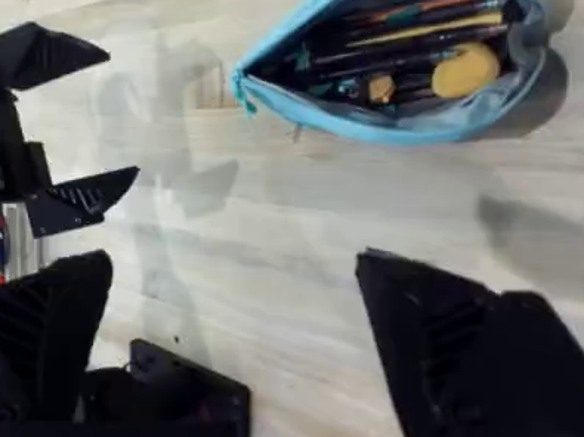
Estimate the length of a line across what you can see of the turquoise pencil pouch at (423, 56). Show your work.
Physical size ~ 19.4 cm
Edges: (246, 56), (546, 56)
Size in pixels = 546 - 246 = 300 px
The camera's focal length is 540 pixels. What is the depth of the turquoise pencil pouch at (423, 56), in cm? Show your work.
Depth = focal length * physical size / size in pixels = 540 * 19.4 / 300 = 34.9 cm
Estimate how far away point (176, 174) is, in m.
0.61
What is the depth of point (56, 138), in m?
0.79
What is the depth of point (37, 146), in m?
0.50
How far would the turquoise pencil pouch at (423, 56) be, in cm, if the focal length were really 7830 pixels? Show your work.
Depth = focal length * physical size / size in pixels = 7830 * 19.4 / 300 = 506.3 cm
